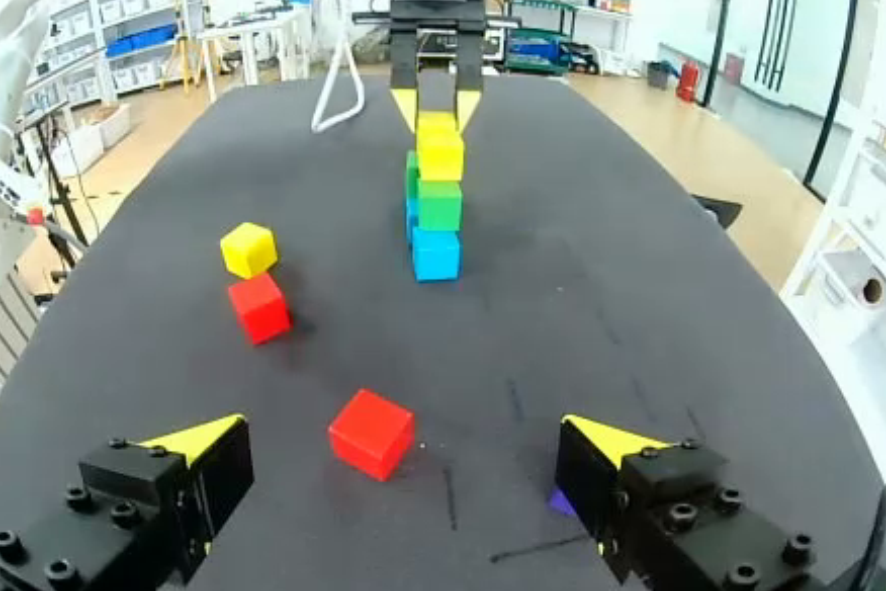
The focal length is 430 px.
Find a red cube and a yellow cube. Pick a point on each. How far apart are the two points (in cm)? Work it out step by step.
Red cube: at (255, 298), depth ~ 25.5 cm
Yellow cube: at (251, 245), depth ~ 29.9 cm
Offset in the image plane ~ 4.2 cm
Depth offset = 29.9 - 25.5 = 4.4 cm
Total distance = sqrt(offset in the image plane**2 + depth offset**2) = sqrt(4.2**2 + 4.4**2) = 6.1 cm
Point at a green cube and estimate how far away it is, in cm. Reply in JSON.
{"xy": [439, 197], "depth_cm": 29.4}
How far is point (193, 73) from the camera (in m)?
3.759
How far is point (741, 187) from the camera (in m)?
2.170
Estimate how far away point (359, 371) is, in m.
0.253
